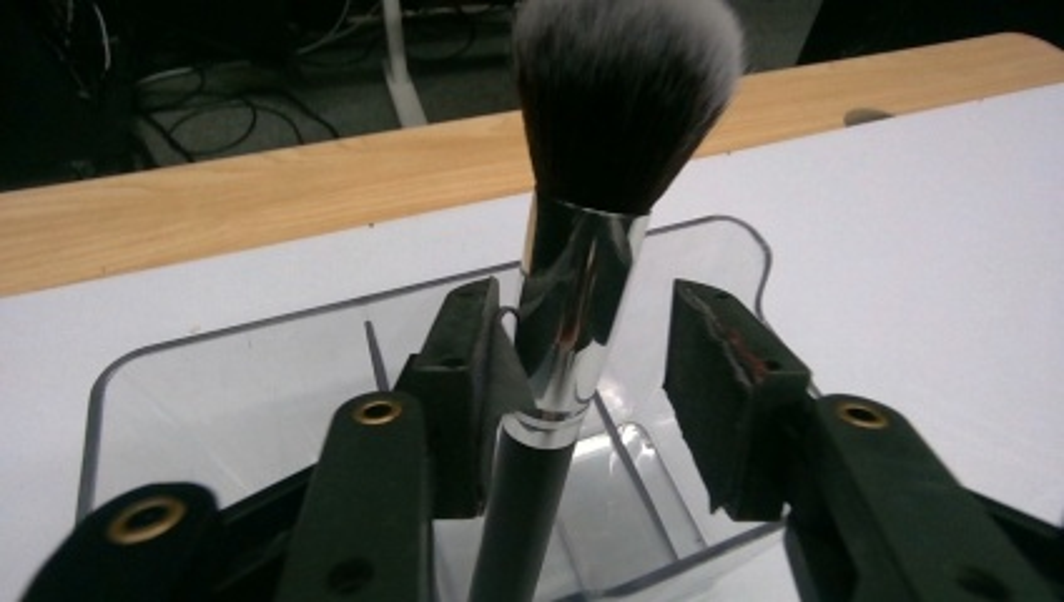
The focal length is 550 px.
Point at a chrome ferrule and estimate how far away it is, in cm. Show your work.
Pixel: (580, 244)
Edge pixels: (545, 446), (590, 212)
Size in the image = sqrt((590 - 545)^2 + (446 - 212)^2) = 238 px
True size ≈ 4.0 cm
Depth = focal length * true size / size in the image = 550 * 4.0 / 238 = 9.2 cm
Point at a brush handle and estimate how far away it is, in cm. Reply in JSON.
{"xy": [530, 470], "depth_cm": 9.4}
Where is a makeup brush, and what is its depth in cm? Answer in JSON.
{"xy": [631, 63], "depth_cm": 7.3}
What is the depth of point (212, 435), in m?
0.109
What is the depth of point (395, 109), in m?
1.497
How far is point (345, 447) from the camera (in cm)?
6.1
